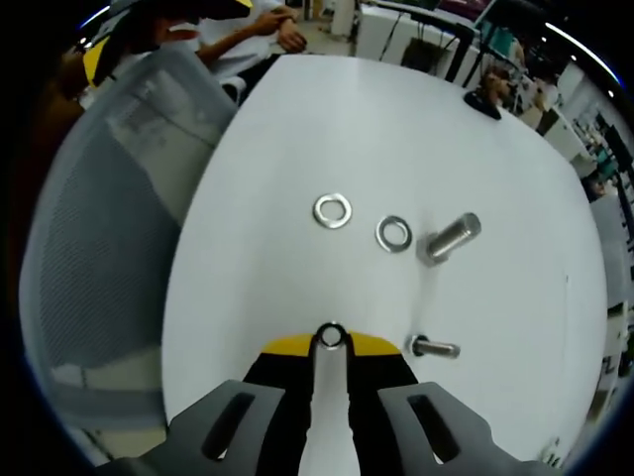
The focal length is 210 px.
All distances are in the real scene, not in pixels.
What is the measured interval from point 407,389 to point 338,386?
0.108 m

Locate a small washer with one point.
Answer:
(332,336)

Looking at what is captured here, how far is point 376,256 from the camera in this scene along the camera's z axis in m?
0.179

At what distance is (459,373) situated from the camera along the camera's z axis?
14.1cm

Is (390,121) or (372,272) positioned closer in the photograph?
(372,272)

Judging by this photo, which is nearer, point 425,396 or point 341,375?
point 425,396

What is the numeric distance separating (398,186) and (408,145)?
74 mm

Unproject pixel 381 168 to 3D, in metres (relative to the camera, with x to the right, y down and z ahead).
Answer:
(0.063, -0.081, 0.213)

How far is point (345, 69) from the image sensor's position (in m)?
0.305

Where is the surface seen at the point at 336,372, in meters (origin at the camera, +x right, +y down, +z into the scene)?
(0.010, 0.103, 0.144)

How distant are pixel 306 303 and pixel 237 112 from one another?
0.930 feet

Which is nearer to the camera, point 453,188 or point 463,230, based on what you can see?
point 463,230

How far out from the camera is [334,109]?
0.250 metres

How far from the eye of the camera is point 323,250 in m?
0.179

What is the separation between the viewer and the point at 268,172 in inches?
8.16

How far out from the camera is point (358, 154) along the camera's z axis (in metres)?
0.219

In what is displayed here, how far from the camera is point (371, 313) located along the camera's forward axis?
0.162m

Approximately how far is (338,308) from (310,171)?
0.450 feet
